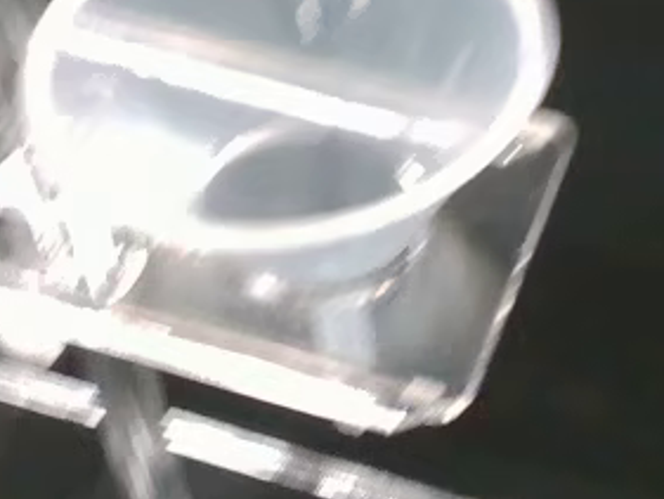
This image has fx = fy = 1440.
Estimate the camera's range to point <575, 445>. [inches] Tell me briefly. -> Point <575, 445> appears at a camera distance of 17.8 in.
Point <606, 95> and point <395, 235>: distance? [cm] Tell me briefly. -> The distance from point <606, 95> to point <395, 235> is 33.6 cm.
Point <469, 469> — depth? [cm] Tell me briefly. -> From the viewpoint of this photo, point <469, 469> is 44.9 cm away.
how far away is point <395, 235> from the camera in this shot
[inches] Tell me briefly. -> Along the camera's viewing axis, point <395, 235> is 9.5 in out.
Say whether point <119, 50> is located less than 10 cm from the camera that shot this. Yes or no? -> No
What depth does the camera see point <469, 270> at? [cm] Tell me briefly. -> Along the camera's viewing axis, point <469, 270> is 26.3 cm out.
